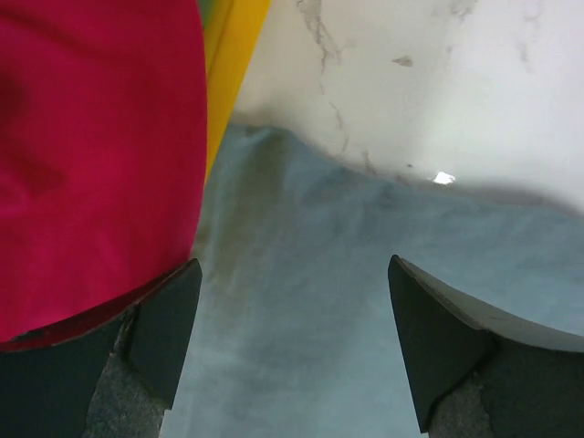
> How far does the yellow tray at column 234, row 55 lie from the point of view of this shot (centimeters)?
Around 16.6 cm
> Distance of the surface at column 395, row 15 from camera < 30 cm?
Yes
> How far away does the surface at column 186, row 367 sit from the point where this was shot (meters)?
Around 0.262 m
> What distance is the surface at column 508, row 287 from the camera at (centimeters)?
Around 29.1 cm
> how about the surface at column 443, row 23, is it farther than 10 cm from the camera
Yes
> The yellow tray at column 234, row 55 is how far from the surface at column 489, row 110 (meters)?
Around 0.157 m
